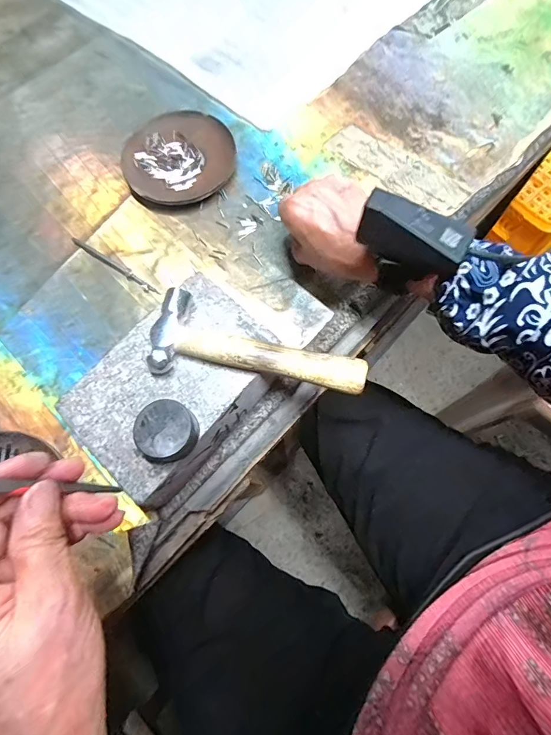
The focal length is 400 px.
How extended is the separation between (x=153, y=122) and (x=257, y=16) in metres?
0.199

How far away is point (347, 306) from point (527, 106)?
31.7cm

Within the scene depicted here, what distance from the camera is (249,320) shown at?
295 millimetres

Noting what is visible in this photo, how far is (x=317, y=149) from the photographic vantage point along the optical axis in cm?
41.5

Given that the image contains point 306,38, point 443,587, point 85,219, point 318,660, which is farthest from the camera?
point 306,38

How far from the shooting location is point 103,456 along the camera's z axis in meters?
0.269

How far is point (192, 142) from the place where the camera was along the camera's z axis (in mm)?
417

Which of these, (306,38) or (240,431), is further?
(306,38)

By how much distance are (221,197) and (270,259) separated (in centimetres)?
9.0

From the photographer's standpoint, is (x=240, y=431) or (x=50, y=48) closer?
(x=240, y=431)

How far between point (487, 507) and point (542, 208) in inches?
25.66

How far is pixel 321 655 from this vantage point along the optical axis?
353 mm

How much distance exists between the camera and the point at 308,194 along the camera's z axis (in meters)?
0.303

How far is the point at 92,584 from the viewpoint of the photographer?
0.292 metres

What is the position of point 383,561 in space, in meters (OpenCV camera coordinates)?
(0.109, 0.195, 0.399)

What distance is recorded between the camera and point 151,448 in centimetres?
24.9

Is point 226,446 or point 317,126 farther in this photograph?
point 317,126

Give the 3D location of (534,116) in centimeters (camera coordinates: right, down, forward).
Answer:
(27.8, -26.9, 41.6)

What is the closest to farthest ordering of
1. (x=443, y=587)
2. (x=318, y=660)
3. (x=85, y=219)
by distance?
(x=443, y=587), (x=318, y=660), (x=85, y=219)

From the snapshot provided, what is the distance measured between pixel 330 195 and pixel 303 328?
0.364 ft

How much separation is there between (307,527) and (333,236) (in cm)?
68.0

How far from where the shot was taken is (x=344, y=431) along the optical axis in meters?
0.449

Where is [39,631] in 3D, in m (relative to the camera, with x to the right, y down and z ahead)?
(-0.092, 0.103, 0.157)
